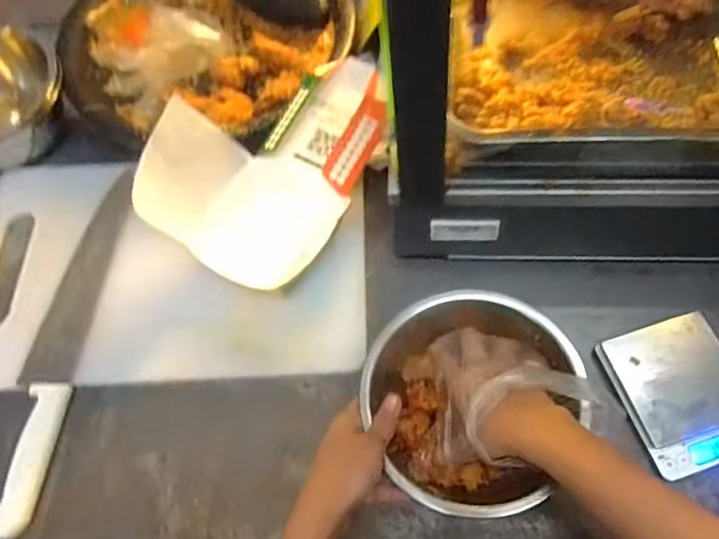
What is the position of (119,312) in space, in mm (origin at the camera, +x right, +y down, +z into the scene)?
(-228, 41, 557)

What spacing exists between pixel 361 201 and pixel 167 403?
0.27m

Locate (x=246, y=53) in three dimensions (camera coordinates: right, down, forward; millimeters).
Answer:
(-132, -256, 681)

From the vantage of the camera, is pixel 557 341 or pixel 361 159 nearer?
pixel 557 341

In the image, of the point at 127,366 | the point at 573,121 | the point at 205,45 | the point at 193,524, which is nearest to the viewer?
the point at 573,121

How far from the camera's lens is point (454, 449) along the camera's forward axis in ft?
1.38

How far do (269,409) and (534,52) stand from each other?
0.40 meters

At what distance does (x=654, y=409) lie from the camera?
0.47 meters

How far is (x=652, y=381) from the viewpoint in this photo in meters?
0.48

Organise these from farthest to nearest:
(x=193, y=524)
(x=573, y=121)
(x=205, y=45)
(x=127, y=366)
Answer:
(x=205, y=45), (x=127, y=366), (x=193, y=524), (x=573, y=121)

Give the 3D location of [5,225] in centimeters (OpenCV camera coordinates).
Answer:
(-36.7, -4.5, 61.5)

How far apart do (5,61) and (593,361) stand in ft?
2.26

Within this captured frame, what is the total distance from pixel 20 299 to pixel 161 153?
22.8 cm

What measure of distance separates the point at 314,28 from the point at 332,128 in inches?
6.82

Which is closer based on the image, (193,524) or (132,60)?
(193,524)

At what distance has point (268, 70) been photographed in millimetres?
639

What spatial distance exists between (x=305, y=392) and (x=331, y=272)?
12.4cm

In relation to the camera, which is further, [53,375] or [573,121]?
[53,375]

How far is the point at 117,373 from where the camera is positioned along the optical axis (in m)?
0.54

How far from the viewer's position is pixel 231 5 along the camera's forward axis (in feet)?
2.35

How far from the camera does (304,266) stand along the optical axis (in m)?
0.51

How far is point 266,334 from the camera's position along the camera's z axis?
54.0 centimetres

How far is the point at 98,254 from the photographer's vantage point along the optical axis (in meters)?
0.59
